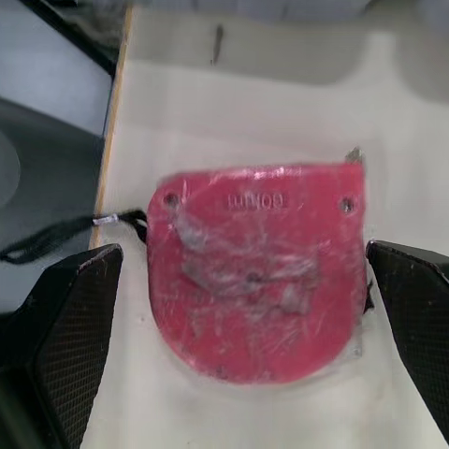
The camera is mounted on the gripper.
Please work out how wide the red tape measure at (260, 266) is. 5.3 centimetres
